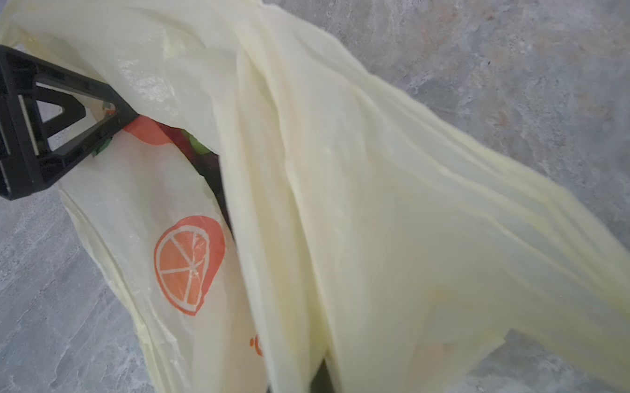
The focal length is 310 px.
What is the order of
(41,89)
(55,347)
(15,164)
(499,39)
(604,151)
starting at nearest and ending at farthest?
(15,164)
(41,89)
(604,151)
(499,39)
(55,347)

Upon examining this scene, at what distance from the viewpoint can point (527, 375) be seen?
0.204 m

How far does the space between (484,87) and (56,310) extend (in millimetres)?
425

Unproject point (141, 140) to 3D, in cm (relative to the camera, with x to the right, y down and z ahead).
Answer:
(-12.5, -3.8, 21.9)

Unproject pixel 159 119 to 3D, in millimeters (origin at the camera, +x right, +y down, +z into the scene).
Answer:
(-93, -43, 181)

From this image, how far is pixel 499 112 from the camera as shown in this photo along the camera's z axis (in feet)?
0.766

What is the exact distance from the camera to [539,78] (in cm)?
23.1

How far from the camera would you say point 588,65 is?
0.225 metres

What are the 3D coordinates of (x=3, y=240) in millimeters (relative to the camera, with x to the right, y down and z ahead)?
(-345, 45, 338)

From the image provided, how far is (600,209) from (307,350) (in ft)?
0.730

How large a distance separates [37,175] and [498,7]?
0.335 meters

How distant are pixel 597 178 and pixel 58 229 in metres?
0.468

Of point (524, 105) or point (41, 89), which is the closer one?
point (41, 89)

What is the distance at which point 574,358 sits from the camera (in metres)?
0.196

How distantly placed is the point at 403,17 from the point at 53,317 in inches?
16.42

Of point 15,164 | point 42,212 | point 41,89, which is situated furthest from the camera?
point 42,212

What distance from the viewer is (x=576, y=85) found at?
0.224m

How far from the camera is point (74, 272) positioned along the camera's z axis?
12.03 inches

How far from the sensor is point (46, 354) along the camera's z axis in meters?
0.295

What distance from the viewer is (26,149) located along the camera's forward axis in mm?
160

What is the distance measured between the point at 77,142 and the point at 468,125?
10.49 inches

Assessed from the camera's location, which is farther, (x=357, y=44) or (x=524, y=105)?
(x=357, y=44)

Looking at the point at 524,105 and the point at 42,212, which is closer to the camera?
the point at 524,105
